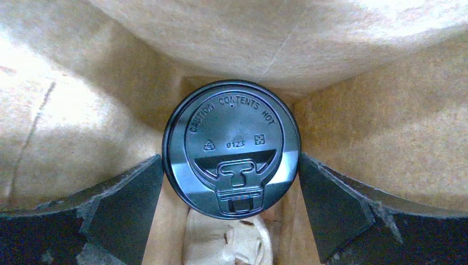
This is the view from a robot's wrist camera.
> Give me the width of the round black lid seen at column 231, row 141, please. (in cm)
About 8 cm.
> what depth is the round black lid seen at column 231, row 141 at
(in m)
Its depth is about 0.14 m.
